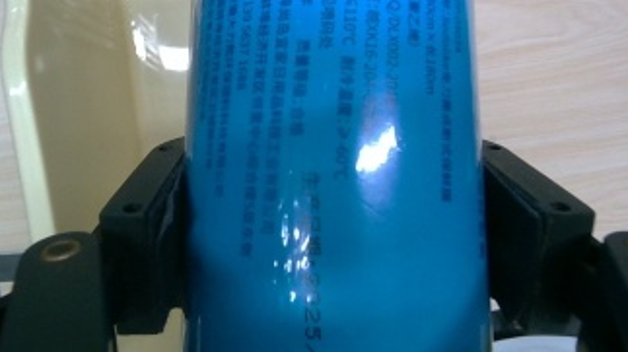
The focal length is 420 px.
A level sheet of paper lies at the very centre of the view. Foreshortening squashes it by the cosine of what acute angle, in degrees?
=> 15
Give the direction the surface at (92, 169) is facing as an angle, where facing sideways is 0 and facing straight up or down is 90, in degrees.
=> 4
